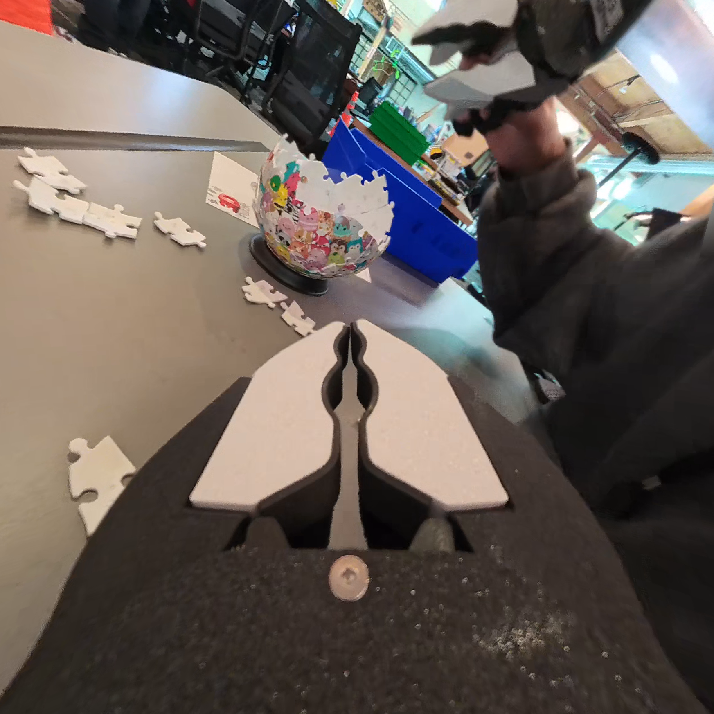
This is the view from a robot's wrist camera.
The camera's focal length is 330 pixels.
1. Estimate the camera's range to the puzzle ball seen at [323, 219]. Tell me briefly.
Roughly 247 millimetres from the viewpoint.
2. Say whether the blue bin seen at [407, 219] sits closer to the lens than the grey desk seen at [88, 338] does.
no
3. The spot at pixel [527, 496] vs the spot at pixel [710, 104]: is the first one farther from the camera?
no
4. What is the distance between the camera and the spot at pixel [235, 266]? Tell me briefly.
276 millimetres from the camera.
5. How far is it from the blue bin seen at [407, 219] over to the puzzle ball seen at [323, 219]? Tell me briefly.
About 313 millimetres, straight-line.
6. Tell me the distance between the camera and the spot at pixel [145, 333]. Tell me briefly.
About 184 millimetres from the camera.
